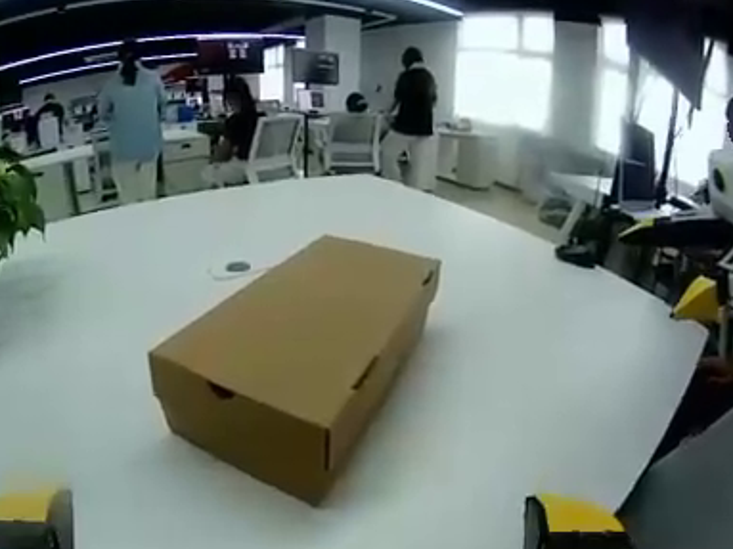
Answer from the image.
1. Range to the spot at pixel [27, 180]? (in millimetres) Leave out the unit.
430
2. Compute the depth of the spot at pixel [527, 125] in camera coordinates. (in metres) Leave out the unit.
4.338
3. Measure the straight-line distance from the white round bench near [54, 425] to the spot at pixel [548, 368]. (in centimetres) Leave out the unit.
55.1
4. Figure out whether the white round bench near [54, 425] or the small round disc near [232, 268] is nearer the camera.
white round bench
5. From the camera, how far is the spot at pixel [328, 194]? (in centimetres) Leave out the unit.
110.9
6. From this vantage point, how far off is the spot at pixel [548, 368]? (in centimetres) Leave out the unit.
45.0
